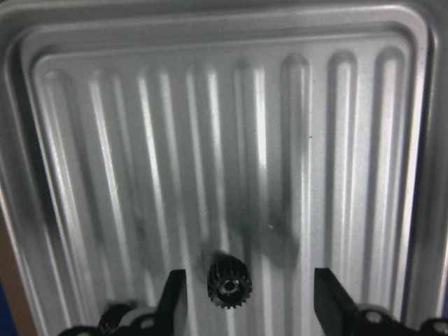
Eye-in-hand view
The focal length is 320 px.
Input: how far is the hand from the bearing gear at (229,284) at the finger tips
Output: 10 mm
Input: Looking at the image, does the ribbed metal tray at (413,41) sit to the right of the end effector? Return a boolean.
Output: true
